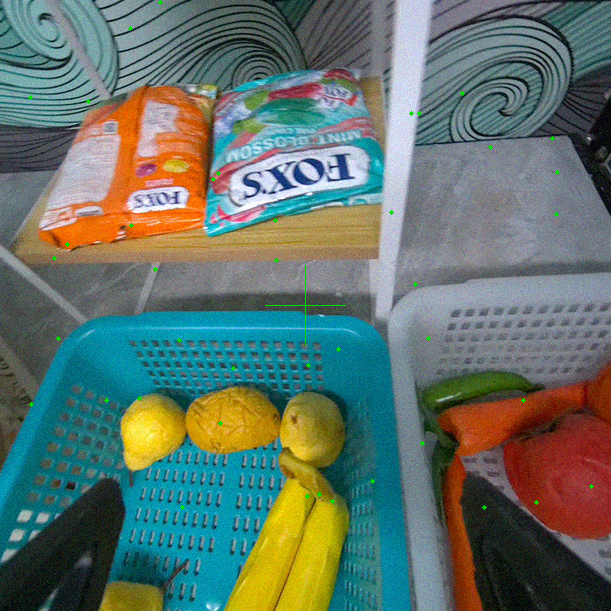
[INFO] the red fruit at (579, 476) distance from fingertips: 22.0cm
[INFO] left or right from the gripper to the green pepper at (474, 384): right
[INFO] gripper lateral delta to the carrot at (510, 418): right by 17.3cm
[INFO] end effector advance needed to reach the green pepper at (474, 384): 16.3cm
